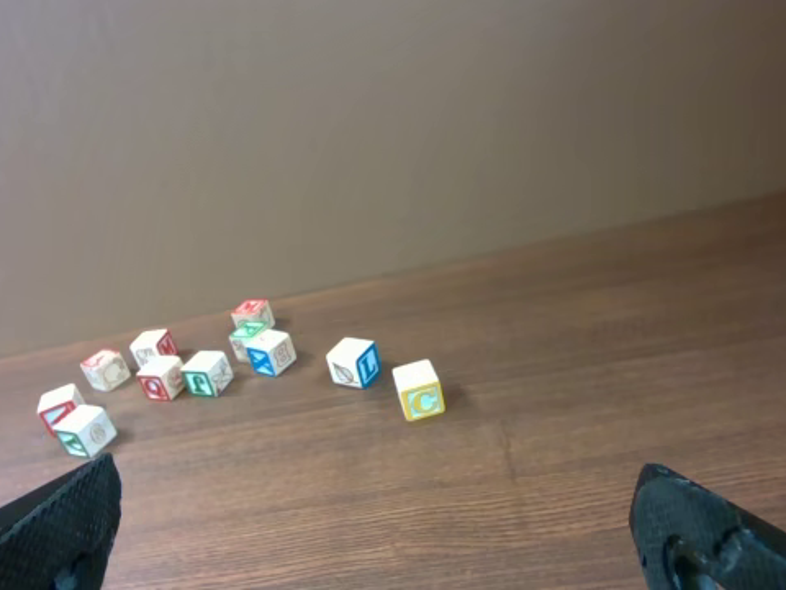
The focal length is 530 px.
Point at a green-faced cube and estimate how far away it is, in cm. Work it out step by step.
Location: (208, 369)
Edge pixels: (182, 373), (231, 373)
Apparent size = 231 - 182 = 49 px
Physical size: about 4.3 cm
Distance = focal length * physical size / apparent size = 530 * 4.3 / 49 = 46.5 cm
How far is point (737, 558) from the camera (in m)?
0.068
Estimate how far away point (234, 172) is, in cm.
57.7
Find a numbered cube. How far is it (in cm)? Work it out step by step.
Location: (354, 363)
Edge pixels: (328, 363), (379, 363)
Apparent size = 379 - 328 = 51 px
Physical size: about 4.2 cm
Distance = focal length * physical size / apparent size = 530 * 4.2 / 51 = 43.6 cm
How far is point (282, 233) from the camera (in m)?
0.609
